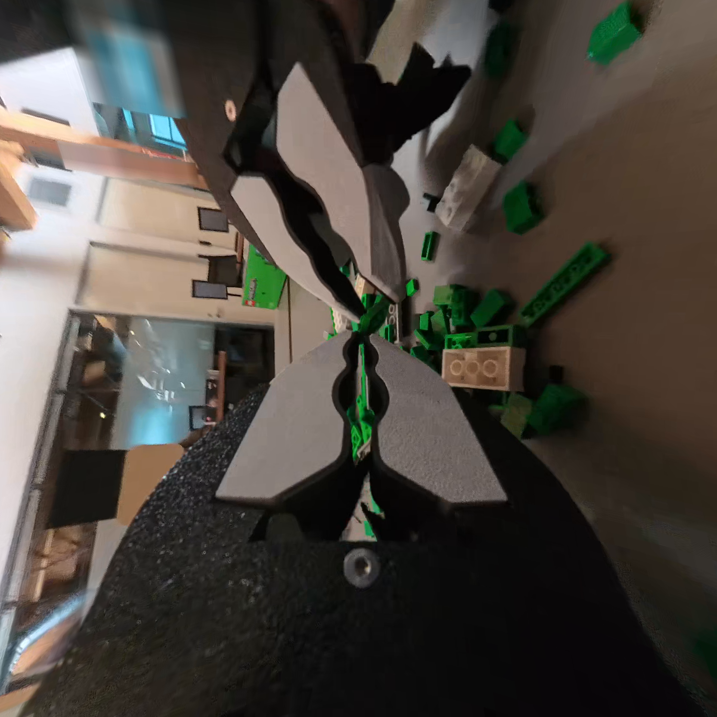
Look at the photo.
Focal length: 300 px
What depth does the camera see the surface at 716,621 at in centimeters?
7.1 cm, roughly.
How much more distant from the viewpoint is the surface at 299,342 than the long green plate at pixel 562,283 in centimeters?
That's about 36.7 cm.
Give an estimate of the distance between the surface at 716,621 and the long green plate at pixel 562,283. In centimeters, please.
Around 9.5 cm, point to point.
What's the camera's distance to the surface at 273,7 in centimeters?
9.9 cm or so.
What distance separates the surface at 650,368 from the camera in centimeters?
8.4 cm or so.
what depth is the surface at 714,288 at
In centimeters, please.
Close to 7.3 cm.
